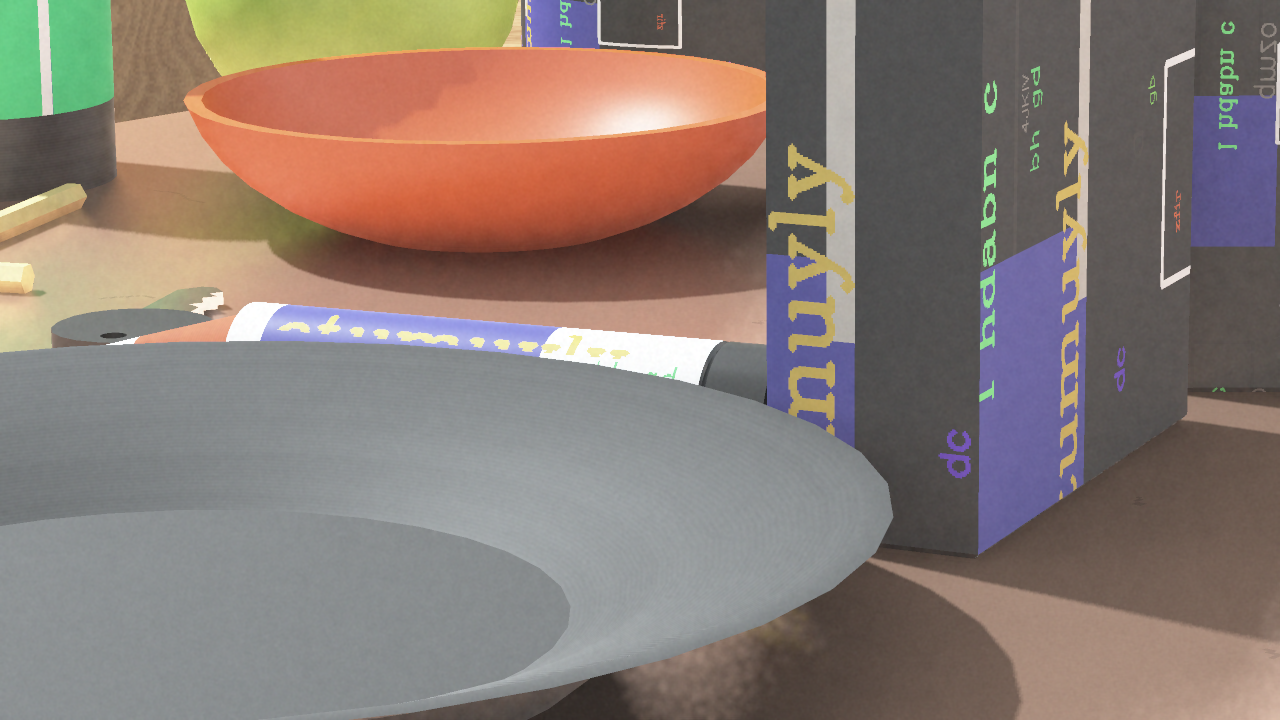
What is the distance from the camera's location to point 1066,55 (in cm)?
49.2

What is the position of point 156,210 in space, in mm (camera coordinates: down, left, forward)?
(-27, 86, 707)

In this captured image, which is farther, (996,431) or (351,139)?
(351,139)

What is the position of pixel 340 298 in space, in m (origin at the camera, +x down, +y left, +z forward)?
(-0.010, 0.048, 0.633)

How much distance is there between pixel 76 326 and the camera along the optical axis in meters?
0.600

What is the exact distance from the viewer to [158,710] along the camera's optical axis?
0.414 metres

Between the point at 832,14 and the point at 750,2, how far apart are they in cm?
32.3

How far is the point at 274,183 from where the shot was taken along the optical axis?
2.155 feet

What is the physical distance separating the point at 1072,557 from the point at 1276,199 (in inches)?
3.77

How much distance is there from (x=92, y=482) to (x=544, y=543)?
0.205 feet

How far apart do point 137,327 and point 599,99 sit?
0.150m

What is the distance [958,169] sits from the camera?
471mm

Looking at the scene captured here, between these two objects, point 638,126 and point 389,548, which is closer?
point 389,548

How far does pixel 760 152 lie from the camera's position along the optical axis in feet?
2.488

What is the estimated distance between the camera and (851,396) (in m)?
0.483

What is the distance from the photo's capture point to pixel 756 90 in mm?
697

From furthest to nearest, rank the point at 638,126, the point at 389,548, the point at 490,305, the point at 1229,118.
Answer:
the point at 638,126
the point at 490,305
the point at 1229,118
the point at 389,548

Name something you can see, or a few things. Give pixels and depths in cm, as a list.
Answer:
- bowl (485, 175): 63.8 cm
